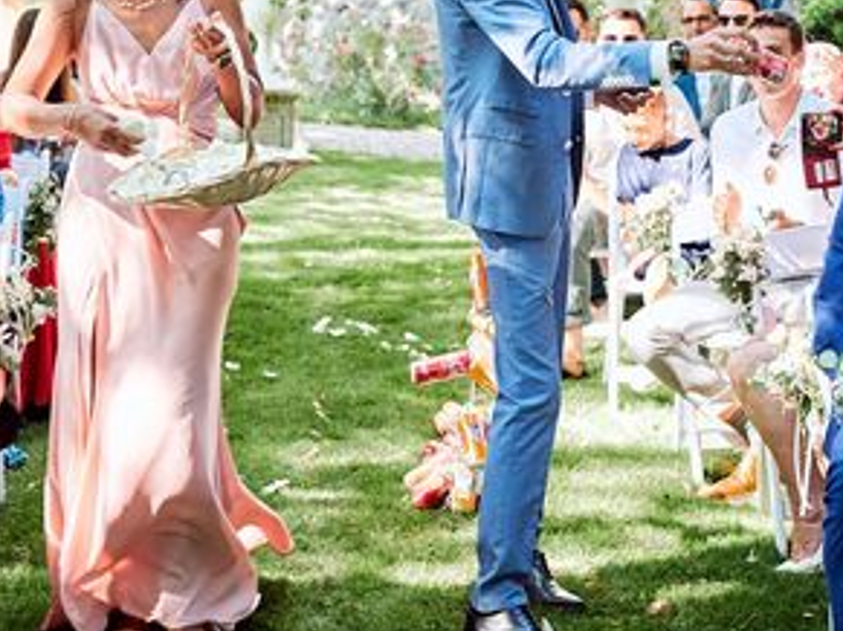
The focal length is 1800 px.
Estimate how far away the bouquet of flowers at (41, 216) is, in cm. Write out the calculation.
Endpoints: (45, 178), (35, 255)
True size ≈ 31.4 cm
Size in pixels = √((45 - 35)² + (255 - 178)²) = 78 px
Depth = focal length · true size / size in pixels = 1800 · 31.4 / 78 = 724.6 cm
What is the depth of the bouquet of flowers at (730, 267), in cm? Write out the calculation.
Endpoints: (743, 234), (743, 312)
True size ≈ 26.2 cm
Size in pixels = 312 - 234 = 78 px
Depth = focal length · true size / size in pixels = 1800 · 26.2 / 78 = 604.6 cm
